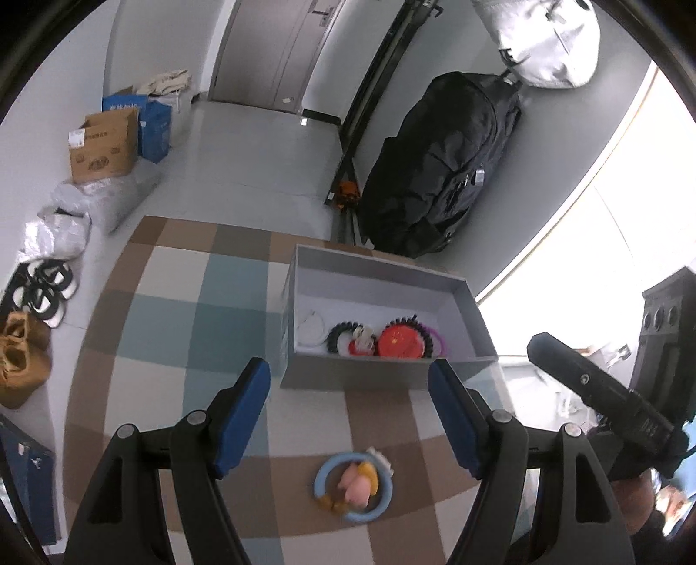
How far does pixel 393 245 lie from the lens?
556 millimetres

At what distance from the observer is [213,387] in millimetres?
172

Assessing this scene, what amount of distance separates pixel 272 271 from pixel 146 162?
1.02 m

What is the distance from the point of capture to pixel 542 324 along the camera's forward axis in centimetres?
64.6

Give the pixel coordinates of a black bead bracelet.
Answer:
(342, 329)

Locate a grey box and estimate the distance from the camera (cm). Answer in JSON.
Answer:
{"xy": [361, 377], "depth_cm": 18.8}

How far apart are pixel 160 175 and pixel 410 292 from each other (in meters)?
1.12

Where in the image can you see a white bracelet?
(311, 330)

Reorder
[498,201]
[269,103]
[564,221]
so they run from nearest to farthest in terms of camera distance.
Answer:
[564,221], [498,201], [269,103]

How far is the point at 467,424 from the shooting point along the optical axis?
0.233ft

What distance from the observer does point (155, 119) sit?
717 mm

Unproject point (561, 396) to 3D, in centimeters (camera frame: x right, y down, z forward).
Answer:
(108.9, 50.9, 96.8)

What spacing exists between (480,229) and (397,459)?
0.45 m

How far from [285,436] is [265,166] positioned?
1.33 meters

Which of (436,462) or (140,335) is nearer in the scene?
(140,335)

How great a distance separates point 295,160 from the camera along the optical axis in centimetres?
134.1

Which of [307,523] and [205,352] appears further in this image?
[205,352]

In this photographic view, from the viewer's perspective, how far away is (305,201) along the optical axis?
1122mm

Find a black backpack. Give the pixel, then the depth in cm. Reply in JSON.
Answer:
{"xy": [440, 170], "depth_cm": 41.2}

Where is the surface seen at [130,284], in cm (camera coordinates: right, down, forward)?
(-19.7, -1.1, 18.5)

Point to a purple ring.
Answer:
(437, 337)

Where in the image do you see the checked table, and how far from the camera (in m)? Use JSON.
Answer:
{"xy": [174, 313], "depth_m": 0.192}

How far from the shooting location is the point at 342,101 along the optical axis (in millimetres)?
1873
